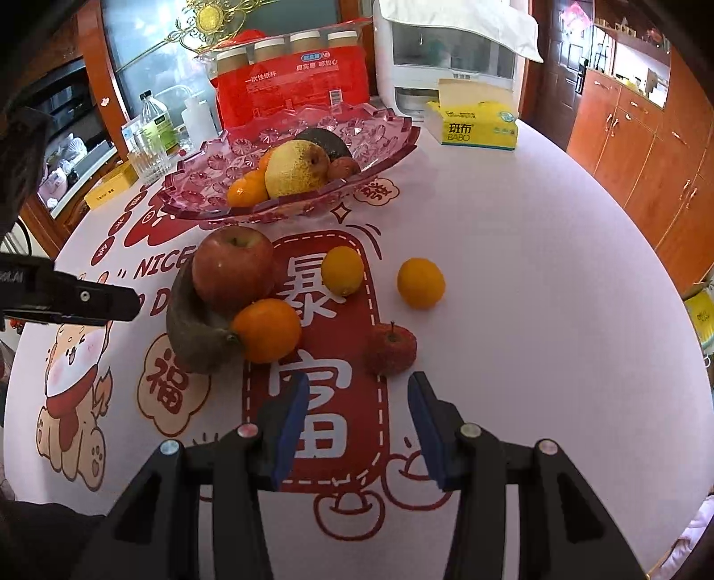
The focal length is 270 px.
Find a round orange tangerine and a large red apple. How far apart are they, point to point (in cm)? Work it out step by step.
Round orange tangerine: at (266, 329), depth ≈ 15.0 cm
Large red apple: at (233, 268), depth ≈ 16.2 cm
Difference across the image ≈ 4.7 cm
Depth difference = 16.2 − 15.0 = 1.2 cm
Distance = √(difference across the image² + depth difference²) = √(4.7² + 1.2²) = 4.9 cm
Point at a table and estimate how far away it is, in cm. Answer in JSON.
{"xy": [535, 312], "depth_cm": 18.2}
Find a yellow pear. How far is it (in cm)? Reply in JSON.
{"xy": [297, 168], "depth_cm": 20.9}
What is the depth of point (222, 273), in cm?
16.0
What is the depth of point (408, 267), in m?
0.179
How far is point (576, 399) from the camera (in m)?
0.140
